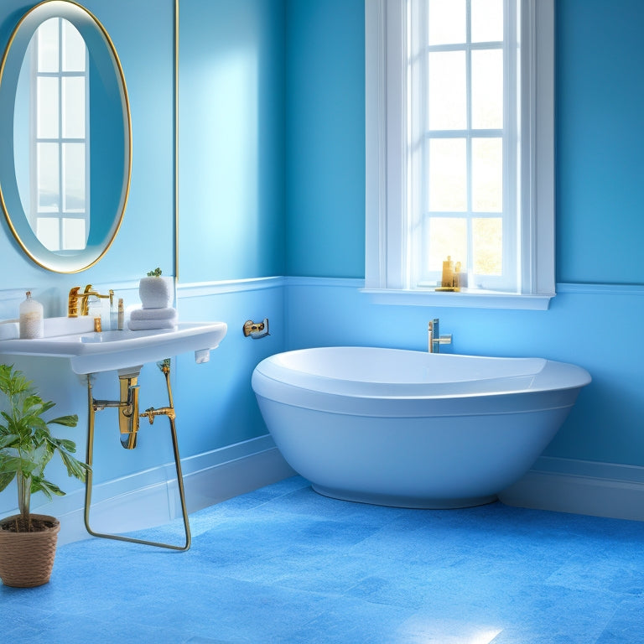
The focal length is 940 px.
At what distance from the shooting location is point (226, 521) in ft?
12.3

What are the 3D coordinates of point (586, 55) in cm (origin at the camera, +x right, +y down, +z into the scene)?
(110, -111, 389)

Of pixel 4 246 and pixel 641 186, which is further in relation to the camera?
pixel 641 186

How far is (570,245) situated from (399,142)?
0.93 metres

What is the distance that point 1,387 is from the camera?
2.88 meters

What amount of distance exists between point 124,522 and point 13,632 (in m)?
1.01

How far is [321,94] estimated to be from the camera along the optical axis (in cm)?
455

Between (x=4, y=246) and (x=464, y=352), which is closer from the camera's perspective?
(x=4, y=246)

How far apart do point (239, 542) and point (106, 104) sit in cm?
170

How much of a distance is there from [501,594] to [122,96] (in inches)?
88.0

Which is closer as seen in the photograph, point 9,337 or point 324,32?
point 9,337

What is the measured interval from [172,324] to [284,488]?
4.17 feet

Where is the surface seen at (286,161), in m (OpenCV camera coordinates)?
(-0.18, -0.80, 4.67)

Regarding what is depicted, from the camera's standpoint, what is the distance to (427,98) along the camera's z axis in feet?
14.3

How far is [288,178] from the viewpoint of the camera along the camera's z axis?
15.3 ft

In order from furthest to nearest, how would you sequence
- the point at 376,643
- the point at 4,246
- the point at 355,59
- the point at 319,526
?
1. the point at 355,59
2. the point at 319,526
3. the point at 4,246
4. the point at 376,643

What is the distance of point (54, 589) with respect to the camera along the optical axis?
2.96 meters

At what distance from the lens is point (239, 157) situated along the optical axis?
4262 mm

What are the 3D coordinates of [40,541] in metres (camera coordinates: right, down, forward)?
(-0.88, 0.69, 2.93)

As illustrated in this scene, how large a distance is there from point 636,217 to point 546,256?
0.40 m

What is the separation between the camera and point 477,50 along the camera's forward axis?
13.9 ft

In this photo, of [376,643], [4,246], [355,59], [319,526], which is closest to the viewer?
[376,643]

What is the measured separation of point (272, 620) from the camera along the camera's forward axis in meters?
2.72
